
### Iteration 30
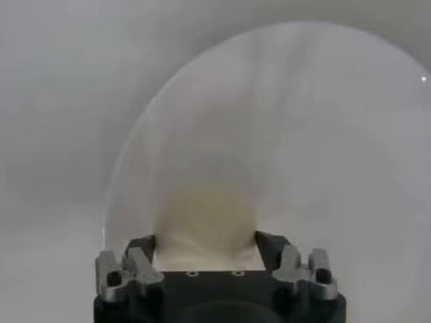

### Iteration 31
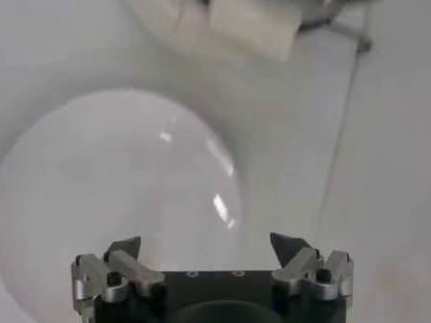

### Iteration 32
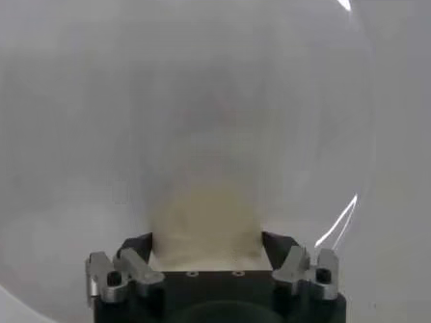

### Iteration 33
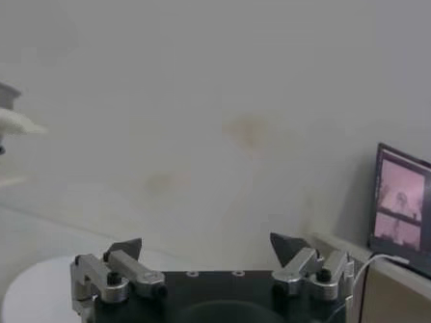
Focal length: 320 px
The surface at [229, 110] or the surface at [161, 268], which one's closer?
The nearer one is the surface at [161, 268].
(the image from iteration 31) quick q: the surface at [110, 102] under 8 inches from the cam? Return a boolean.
false
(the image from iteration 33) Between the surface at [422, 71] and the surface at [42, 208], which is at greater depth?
the surface at [422, 71]
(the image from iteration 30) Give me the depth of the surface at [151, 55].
9.3 inches.
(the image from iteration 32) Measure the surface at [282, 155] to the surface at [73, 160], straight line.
approx 6.2 inches
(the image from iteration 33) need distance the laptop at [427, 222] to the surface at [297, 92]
Somewhere around 17.6 inches.
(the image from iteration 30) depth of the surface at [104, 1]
8.9 inches or so.
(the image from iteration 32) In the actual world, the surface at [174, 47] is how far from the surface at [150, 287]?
Best guess: 6.3 inches.
